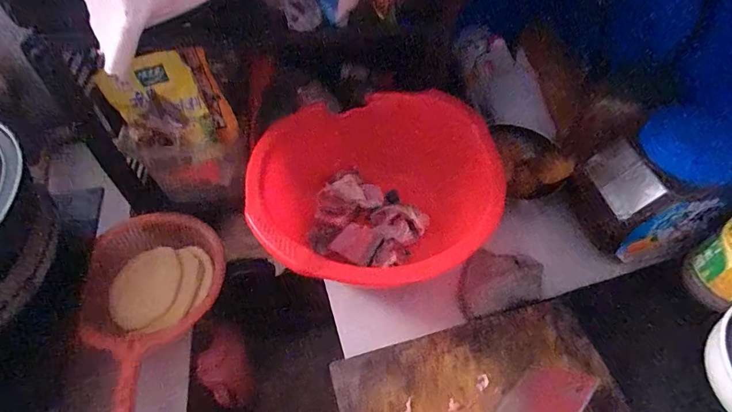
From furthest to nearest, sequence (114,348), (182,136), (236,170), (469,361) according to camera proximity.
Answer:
(236,170) > (182,136) > (114,348) > (469,361)

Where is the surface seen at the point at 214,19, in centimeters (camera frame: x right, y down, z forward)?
(-17.7, -21.8, 50.2)

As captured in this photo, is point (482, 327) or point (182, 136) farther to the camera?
point (182, 136)

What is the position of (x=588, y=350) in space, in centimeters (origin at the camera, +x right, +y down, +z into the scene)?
(23.2, 15.0, 44.5)

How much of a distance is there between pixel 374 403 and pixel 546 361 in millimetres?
178

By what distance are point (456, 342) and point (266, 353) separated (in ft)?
2.066

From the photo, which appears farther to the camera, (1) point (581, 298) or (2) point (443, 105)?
(2) point (443, 105)

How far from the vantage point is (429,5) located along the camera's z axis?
0.548 m

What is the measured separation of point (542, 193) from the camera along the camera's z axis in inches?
22.23

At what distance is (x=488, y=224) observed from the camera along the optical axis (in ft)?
1.521

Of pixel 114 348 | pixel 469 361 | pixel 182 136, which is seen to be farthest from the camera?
pixel 182 136

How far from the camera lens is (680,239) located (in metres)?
0.505

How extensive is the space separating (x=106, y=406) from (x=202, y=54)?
47.9 centimetres

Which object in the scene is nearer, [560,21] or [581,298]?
[581,298]

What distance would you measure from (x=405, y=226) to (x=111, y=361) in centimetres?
43.4

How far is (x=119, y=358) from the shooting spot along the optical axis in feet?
1.903

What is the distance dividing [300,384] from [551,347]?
2.271 feet

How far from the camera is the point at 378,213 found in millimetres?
573

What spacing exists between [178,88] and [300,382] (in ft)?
2.266

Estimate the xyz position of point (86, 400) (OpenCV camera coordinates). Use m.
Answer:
(-0.355, 0.246, 0.543)

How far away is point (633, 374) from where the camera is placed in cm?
46.5

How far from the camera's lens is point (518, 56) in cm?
65.9

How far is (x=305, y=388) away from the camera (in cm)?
98.8
